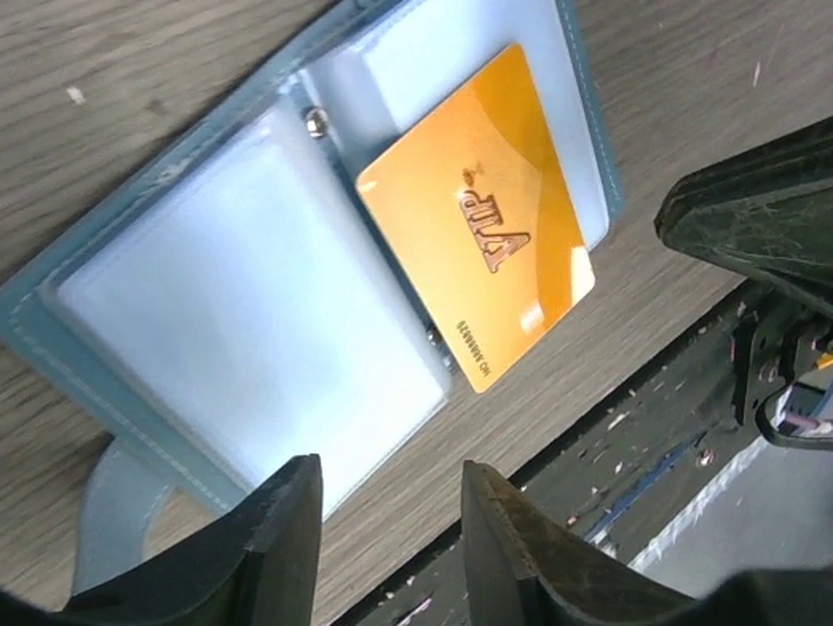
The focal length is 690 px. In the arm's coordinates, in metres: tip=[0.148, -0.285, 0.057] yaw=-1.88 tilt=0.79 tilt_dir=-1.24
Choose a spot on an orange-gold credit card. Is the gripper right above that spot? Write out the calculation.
Orange-gold credit card: at (463, 192)
Going straight down, the gripper lands at: (299, 411)
Error right in the image ≈ 0.047 m
Error up in the image ≈ 0.051 m
Image right, in the arm's axes = (cos(yaw), sin(yaw)) = (cos(-1.88), sin(-1.88)) = (-0.304, -0.953)
Image up, in the arm's axes = (-sin(yaw), cos(yaw)) = (0.953, -0.304)
Move = error right × image right + error up × image up = 0.047 × (-0.304, -0.953) + 0.051 × (0.953, -0.304) = (0.034, -0.060) m
Goal = tip + move = (0.148, -0.285) + (0.034, -0.060) = (0.182, -0.345) m
Length of the move = √(0.034² + (-0.060)²) = 0.069 m
Lined up (within 0.02 m)? 0.069 ≥ 0.02, so no
